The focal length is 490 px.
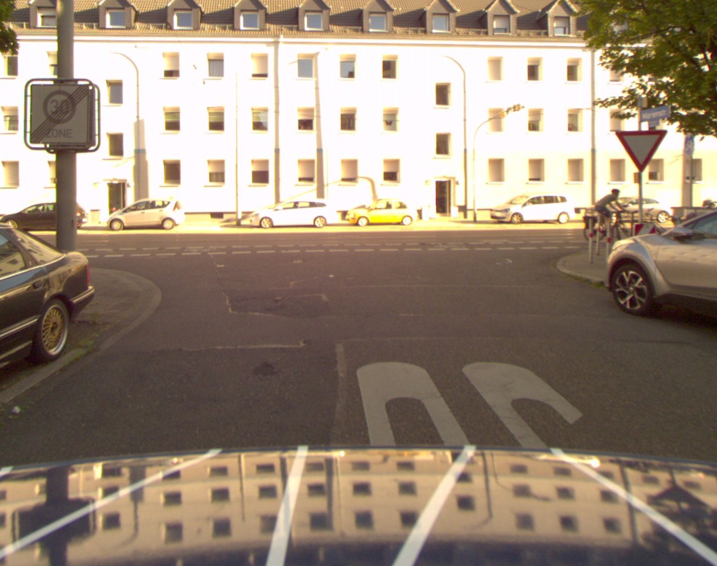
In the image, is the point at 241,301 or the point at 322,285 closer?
the point at 241,301

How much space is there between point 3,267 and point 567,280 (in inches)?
377

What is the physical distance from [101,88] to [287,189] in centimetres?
1205

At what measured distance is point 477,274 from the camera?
10.7 meters

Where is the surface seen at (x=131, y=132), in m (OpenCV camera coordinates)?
(-12.97, -8.48, 25.78)

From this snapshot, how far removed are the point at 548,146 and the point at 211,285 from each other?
2688 cm

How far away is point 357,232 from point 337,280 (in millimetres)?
12394

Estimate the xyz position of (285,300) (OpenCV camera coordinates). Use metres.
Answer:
(-1.24, 0.25, 8.04)

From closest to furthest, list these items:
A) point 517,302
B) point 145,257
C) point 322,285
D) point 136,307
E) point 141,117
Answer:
point 136,307 < point 517,302 < point 322,285 < point 145,257 < point 141,117

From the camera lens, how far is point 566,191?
31.3 m

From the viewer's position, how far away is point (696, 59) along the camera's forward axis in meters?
14.2

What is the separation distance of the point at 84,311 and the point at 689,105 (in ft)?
49.6

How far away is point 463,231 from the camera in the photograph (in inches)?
878

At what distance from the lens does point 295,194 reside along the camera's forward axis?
28.1 m

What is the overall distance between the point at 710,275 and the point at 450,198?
25.1m

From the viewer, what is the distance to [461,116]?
29258mm

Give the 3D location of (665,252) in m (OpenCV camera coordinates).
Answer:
(3.71, -0.43, 6.55)

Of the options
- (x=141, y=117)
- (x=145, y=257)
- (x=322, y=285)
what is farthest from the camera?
(x=141, y=117)

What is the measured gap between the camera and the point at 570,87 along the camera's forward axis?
30.1 metres

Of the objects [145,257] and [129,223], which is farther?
[129,223]

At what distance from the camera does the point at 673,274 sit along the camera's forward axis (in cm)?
629

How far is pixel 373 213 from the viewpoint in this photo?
25.7m

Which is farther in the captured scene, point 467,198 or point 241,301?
point 467,198
